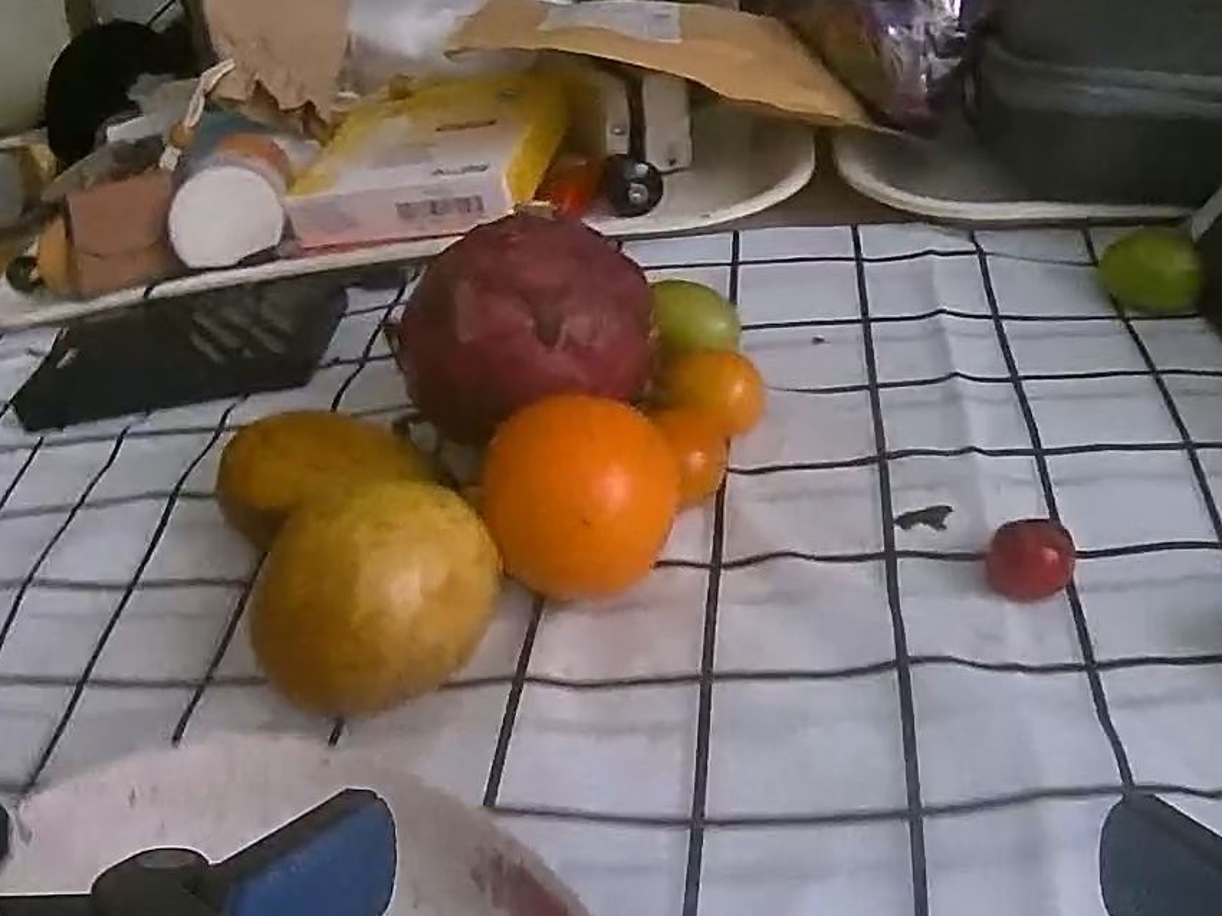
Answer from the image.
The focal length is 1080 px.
**need width of the orange at [577, 496]**
About 49 mm.

**How far is it from the red cherry-like fruit at [1032, 555] over to the orange at [577, 496]?**
About 113 mm.

**Tell me how far into the scene the red cherry-like fruit sits, measured from the camera.**
About 264 mm.

**What is the distance between the camera and the orange at [577, 496]?**
About 257 mm.

